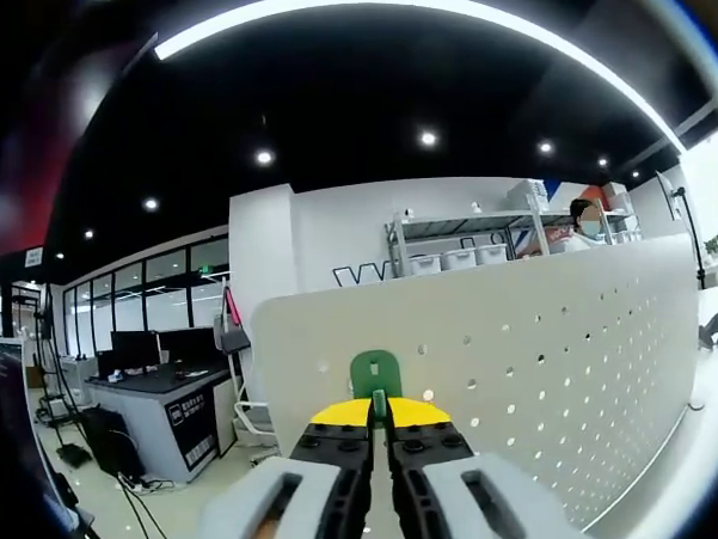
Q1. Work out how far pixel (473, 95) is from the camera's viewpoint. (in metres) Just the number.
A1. 1.891

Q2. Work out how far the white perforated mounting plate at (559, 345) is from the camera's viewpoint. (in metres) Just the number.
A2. 0.121

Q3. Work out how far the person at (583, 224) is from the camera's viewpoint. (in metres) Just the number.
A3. 1.255

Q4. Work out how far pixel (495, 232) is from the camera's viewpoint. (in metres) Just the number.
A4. 2.714

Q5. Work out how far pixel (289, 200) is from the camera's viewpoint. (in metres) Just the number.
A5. 2.509

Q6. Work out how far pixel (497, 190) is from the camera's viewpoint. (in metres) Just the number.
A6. 2.804

